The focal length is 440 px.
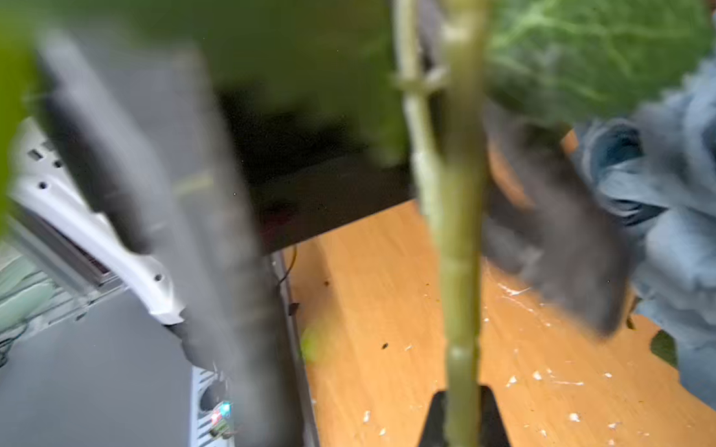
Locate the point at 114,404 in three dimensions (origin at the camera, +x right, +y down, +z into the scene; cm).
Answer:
(-28.8, 20.2, 64.0)

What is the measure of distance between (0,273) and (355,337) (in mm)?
723

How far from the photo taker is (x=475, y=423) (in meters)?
0.069

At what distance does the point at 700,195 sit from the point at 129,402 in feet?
2.221

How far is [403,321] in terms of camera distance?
551 millimetres

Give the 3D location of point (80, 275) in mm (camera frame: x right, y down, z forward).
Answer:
(-408, 67, 778)

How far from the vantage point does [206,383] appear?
1.983ft

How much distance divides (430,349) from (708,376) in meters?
0.370

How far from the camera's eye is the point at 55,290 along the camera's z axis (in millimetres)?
847

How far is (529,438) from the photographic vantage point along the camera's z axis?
41.3cm

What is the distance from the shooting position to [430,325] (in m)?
0.535

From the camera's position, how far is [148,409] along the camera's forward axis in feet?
2.020

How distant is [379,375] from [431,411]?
44.7 cm

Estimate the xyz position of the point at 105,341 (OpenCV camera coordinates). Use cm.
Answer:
(-34.3, 14.9, 72.5)

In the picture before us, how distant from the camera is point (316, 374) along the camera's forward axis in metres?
0.555

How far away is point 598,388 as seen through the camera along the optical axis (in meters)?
0.413

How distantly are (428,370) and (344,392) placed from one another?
0.098m
